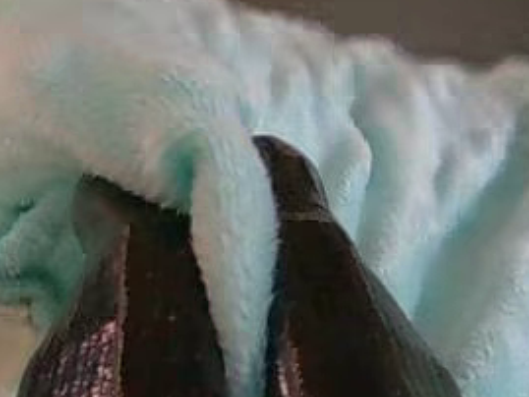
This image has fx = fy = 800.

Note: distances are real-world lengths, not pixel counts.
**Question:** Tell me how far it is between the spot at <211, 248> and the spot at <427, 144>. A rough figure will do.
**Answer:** About 8 cm apart.

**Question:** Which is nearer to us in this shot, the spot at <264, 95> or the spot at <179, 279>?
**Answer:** Closer: the spot at <179, 279>

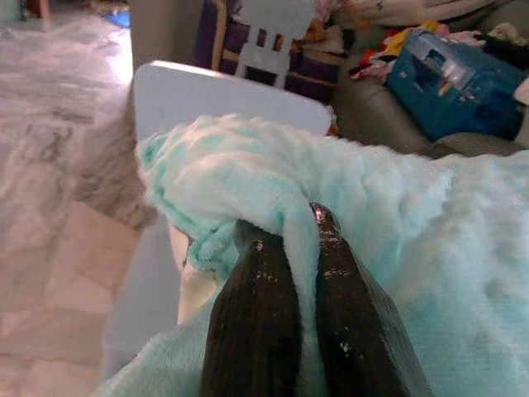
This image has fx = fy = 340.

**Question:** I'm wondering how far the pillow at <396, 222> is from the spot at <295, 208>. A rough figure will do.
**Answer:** It's about 5 cm.

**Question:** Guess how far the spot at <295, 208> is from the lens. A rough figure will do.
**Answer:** 8 cm, roughly.

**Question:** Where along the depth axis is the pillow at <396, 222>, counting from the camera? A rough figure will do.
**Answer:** Estimated at 11 cm.

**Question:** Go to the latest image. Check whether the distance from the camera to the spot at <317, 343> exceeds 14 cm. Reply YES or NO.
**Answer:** NO

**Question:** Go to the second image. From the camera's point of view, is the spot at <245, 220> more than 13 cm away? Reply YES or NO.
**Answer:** NO

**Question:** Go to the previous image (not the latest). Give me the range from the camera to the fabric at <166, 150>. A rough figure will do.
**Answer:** The camera is 8 cm from the fabric at <166, 150>.

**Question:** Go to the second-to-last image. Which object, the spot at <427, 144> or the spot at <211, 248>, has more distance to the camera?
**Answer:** It would be the spot at <427, 144>.

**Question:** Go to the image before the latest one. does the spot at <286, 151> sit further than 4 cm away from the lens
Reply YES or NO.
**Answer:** YES

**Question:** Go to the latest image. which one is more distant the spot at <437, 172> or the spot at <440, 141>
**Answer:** It would be the spot at <440, 141>.

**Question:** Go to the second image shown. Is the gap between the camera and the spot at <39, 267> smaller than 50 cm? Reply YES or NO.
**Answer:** NO

